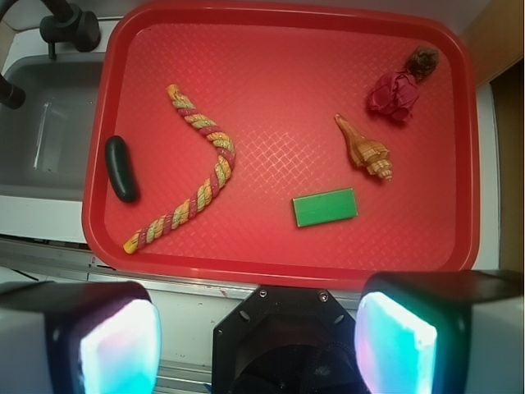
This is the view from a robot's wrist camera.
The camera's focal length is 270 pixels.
Operator: If the shell were pushed a little toward the right edge of the frame, would it get farther from the centre?
Robot: Yes
Operator: Does moving the shell to the image centre require decreasing its x-coordinate?
Robot: Yes
